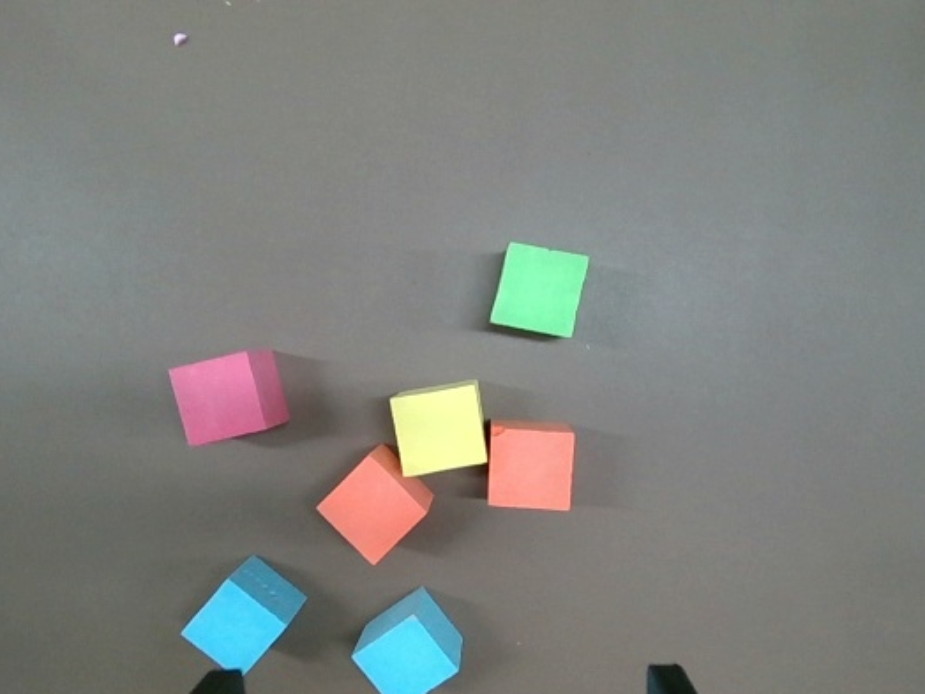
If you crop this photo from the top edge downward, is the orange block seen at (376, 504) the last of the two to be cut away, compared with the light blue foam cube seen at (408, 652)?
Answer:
No
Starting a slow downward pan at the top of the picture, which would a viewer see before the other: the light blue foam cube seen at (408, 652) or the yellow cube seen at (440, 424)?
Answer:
The yellow cube
